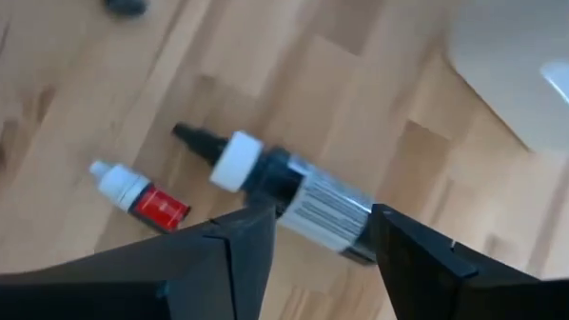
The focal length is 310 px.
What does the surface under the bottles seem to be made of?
Wood
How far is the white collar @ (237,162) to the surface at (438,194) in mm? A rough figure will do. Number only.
136
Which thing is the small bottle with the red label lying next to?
It is lying next to a larger dark bottle with a black tip.
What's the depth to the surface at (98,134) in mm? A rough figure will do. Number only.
151
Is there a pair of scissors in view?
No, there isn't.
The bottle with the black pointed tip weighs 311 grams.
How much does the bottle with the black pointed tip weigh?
It weighs 311 grams.
